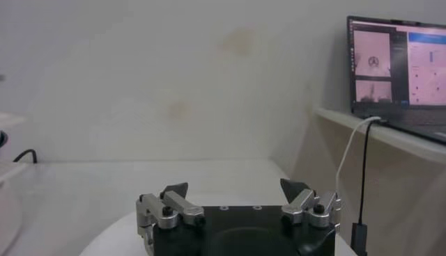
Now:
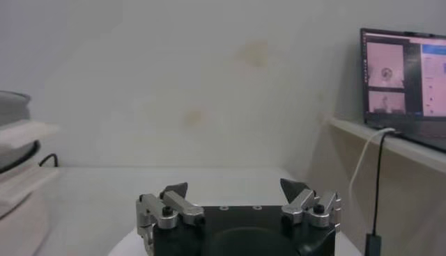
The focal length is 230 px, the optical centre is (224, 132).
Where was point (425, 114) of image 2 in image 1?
[411, 102]
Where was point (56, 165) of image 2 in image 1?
[35, 162]
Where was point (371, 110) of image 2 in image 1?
[358, 100]
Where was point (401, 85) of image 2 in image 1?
[388, 74]
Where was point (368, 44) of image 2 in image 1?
[355, 32]
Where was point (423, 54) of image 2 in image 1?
[409, 43]
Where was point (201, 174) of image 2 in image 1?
[188, 167]
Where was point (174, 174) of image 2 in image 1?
[160, 167]
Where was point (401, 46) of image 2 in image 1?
[387, 35]
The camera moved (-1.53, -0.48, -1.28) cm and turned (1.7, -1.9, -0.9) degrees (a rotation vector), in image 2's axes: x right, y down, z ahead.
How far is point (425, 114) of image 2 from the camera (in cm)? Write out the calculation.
In image 1: (411, 102)
Lens distortion: small
Without the rotation = (411, 102) rotated by (-1.7, 1.9, 0.9) degrees = (424, 111)
Shift in y = 111 - 114 = -3 px, too small to triangulate
Estimated depth ≈ 60.7 cm
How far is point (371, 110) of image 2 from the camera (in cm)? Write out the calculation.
In image 1: (358, 100)
Lens distortion: small
Without the rotation = (358, 100) rotated by (-1.7, 1.9, 0.9) degrees = (368, 109)
Shift in x = 368 - 371 = -3 px, too small to triangulate
Estimated depth ≈ 57.9 cm
